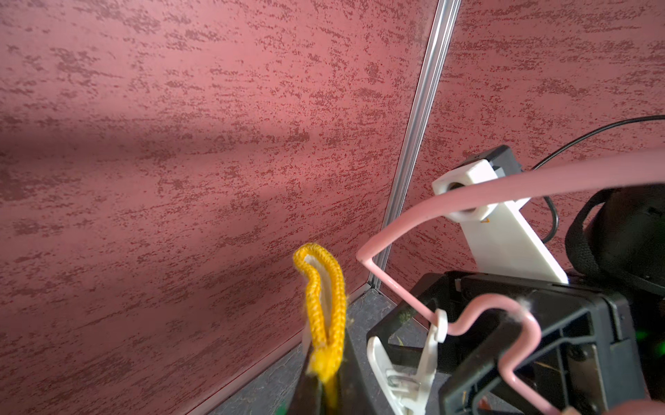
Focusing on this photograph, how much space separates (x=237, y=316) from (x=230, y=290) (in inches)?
2.72

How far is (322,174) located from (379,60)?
22.0 cm

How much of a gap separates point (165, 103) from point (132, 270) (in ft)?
0.59

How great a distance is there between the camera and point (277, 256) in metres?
0.43

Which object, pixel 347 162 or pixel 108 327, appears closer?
pixel 108 327

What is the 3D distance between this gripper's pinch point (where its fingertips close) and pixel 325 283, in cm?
2.0

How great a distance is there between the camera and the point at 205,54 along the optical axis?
0.773 ft

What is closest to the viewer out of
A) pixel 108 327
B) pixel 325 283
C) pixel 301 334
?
pixel 325 283

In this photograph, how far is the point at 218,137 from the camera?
27.6 centimetres

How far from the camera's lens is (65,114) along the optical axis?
188mm

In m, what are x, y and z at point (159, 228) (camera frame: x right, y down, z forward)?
(-0.197, 0.024, 0.270)

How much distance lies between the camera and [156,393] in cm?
36.6

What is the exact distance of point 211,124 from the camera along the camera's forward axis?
26.5cm

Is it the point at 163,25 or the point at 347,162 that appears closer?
the point at 163,25

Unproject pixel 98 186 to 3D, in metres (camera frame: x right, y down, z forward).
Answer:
(-0.217, -0.017, 0.219)

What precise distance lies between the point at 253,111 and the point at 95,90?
0.467ft

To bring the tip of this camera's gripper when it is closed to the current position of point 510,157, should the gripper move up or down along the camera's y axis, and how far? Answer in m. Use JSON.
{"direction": "up", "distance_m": 0.079}

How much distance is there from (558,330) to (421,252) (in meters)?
0.59

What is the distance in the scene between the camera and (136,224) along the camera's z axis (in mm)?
253

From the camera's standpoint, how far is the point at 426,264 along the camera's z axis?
2.188 feet

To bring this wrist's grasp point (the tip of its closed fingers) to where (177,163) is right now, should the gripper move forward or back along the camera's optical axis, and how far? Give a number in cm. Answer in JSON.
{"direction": "forward", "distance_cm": 16.1}

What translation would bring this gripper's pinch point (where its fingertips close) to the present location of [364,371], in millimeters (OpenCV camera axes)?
(78, 300, 433)

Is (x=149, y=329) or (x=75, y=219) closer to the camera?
(x=75, y=219)

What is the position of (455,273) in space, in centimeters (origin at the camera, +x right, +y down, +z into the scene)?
(10.0, 5.1, 18.6)

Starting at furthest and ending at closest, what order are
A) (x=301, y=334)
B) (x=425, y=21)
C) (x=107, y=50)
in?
(x=301, y=334), (x=425, y=21), (x=107, y=50)

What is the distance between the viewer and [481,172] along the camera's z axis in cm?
13.6

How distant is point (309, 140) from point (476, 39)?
0.42 metres
